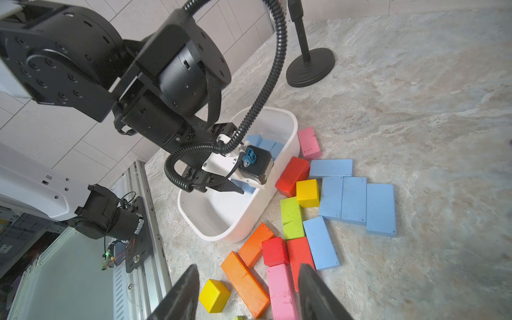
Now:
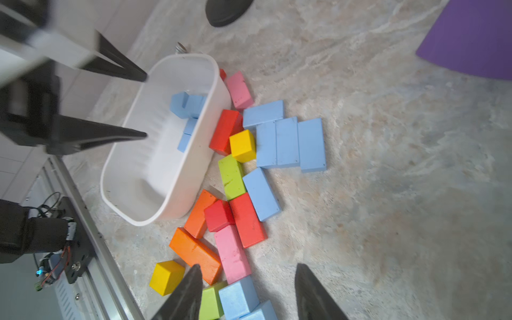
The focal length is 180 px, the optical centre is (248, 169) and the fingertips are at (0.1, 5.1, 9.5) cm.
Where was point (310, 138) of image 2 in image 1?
[380, 202]
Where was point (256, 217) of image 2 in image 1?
[312, 264]
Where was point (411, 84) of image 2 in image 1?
[504, 172]
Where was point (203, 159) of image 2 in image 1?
[268, 195]
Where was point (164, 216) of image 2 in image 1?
[224, 238]
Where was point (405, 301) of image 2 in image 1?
out of view
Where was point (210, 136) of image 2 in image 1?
[277, 177]
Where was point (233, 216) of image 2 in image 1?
[288, 257]
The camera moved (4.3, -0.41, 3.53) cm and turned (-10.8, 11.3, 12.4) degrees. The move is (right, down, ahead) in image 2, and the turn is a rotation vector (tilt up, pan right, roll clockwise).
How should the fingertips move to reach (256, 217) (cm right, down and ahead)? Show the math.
Match in image 1: (312, 264)
Lens distortion: small
Without the rotation = (312, 264) rotated by (10.8, -11.3, -12.4) degrees = (284, 210)
Parallax in x = 284 - 256 = 28 px
Pixels from centre = 284 - 248 = 36 px
Depth = (focal length · move right - pixels from centre · move ahead) / parallax = (180 · 4.3 - 36 · 3.53) / 28 = (774 - 127.08) / 28 = 646.92 / 28 = 23.1 cm
Right of the camera ≈ 1.0 cm
Down from the camera ≈ 5.8 cm
Offset = (right, down, depth) - fingertips = (1.0, 5.8, 23.1) - (0.1, 5.1, 9.5) = (0.9, 0.7, 13.6) cm
Between the fingers? no
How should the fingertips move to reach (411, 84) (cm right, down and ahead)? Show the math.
Match in image 1: (504, 172)
Lens distortion: small, but non-square pixels can throw off triangulation
Depth ≈ 20.9 cm
Right of the camera ≈ 19.0 cm
Down from the camera ≈ -9.3 cm
Offset = (right, down, depth) - fingertips = (19.0, -9.3, 20.9) - (0.1, 5.1, 9.5) = (18.9, -14.4, 11.4) cm
Between the fingers? no
